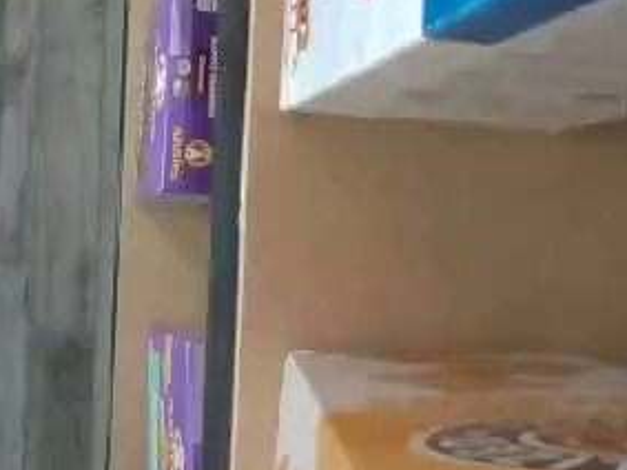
Please give distance of the point at (x=362, y=103) from the point at (x=512, y=103). [inches] Just the number.
=> 1.4
Has the point at (x=355, y=114) got more than 9 in of space between it and the camera? Yes or no?
=> Yes
Could you estimate how far the point at (x=603, y=78) is from the camera, in inches? Just the number.
=> 9.2
Can you tell if the point at (x=105, y=103) is more than 100 in away from the camera? Yes or no?
=> No
What's the as-the-crow-flies distance from the point at (x=355, y=114) to the point at (x=264, y=52), in inches? Just the number.
=> 1.2
How far does the point at (x=410, y=131) sit from the point at (x=603, y=78), in inches? Just the number.
=> 4.2
Quick one: depth of the point at (x=410, y=131), in inches? Just the number.
=> 13.2
